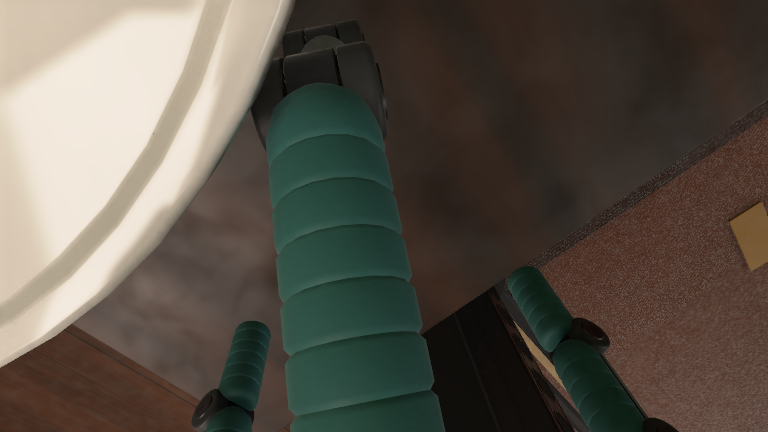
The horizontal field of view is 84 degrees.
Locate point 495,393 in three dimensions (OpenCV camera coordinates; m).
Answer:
(0.180, 0.287, 0.693)

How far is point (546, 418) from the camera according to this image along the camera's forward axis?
0.610m

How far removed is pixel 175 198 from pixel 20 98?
0.017m

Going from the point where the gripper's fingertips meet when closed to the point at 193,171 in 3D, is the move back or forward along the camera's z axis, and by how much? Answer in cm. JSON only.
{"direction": "back", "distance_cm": 12.9}

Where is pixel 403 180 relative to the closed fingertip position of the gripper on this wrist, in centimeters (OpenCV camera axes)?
(1.3, -2.6, 1.6)

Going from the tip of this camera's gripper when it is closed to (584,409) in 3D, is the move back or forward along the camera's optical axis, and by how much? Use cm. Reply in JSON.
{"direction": "back", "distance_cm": 4.1}

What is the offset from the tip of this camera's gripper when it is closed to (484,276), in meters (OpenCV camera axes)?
(0.056, 0.022, 0.046)

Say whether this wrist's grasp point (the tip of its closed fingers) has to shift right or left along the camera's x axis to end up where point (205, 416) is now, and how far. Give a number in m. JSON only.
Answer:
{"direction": "left", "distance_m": 0.059}

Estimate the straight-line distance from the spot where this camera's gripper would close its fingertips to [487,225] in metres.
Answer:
0.063

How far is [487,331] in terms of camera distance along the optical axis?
0.791 meters

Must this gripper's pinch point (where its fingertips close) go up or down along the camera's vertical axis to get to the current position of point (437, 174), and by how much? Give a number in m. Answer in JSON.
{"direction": "up", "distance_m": 0.028}

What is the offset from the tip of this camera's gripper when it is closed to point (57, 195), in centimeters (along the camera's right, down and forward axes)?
(-3.3, -1.2, -12.7)

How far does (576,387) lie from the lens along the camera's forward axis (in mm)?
140

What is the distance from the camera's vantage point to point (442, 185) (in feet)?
0.641

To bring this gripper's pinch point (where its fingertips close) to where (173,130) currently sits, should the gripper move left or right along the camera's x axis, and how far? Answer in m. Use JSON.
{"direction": "left", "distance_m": 0.018}

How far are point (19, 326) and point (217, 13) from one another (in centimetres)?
4.6

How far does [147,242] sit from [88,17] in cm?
2.4

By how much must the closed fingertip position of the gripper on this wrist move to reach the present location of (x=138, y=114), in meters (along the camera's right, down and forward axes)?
(-0.022, -0.020, -0.130)

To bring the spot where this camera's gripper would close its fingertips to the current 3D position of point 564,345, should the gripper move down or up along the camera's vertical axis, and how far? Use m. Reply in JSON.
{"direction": "down", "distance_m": 0.036}

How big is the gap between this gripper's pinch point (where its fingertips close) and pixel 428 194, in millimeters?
38
